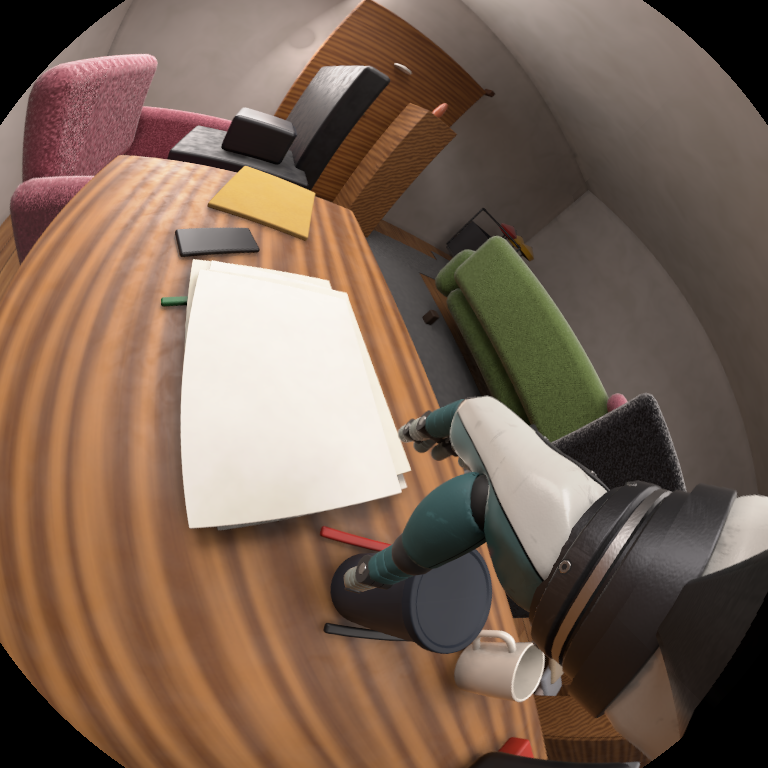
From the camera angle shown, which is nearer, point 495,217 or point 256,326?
point 256,326

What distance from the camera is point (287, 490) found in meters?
0.233

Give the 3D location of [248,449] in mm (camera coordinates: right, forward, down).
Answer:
(-124, 230, 60)

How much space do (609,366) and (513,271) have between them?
118.18 inches

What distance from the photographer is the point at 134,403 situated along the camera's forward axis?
19.6 centimetres

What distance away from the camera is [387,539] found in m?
0.295

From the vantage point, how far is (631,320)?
2.840 metres

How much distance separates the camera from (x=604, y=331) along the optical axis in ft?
10.461

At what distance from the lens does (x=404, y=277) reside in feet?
8.141

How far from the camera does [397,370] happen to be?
46.4 cm

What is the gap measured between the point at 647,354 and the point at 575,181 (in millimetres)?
2902

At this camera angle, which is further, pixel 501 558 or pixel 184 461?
pixel 184 461

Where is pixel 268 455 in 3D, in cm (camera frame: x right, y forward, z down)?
(-10.8, 23.9, 6.7)

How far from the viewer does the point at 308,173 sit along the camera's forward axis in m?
0.881

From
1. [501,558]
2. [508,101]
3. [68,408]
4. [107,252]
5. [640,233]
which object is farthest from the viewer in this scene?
[640,233]

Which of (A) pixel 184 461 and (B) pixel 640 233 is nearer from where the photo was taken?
(A) pixel 184 461

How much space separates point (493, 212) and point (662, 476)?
4208 millimetres

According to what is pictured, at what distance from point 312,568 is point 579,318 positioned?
464.9 centimetres

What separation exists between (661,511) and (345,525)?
0.955 ft

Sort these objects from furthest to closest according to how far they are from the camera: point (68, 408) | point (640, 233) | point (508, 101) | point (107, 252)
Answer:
1. point (640, 233)
2. point (508, 101)
3. point (107, 252)
4. point (68, 408)

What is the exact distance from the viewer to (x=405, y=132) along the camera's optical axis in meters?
1.573

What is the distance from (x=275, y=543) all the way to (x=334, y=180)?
10.133 feet

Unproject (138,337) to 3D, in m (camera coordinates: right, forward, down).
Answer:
(-0.273, 0.222, -0.052)
